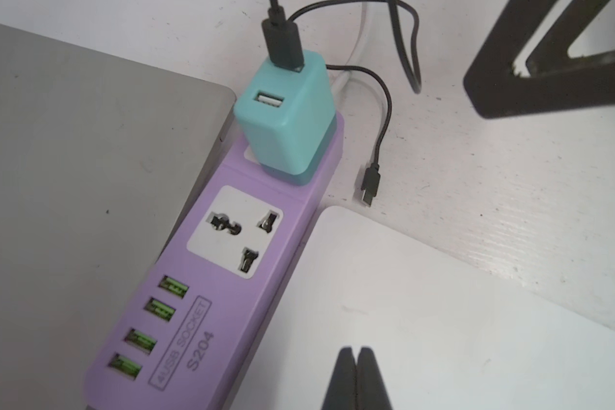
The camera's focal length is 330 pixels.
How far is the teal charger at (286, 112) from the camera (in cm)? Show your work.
True size ≈ 5.2 cm
Opposite edges: (261, 165), (316, 53)
Size in the image = √((316 - 261)² + (165 - 53)²) = 125 px
Distance = focal length × true size / size in the image = 330 × 5.2 / 125 = 13.7 cm
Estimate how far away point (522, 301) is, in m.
0.164
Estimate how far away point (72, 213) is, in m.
0.166
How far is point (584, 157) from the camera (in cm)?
21.6
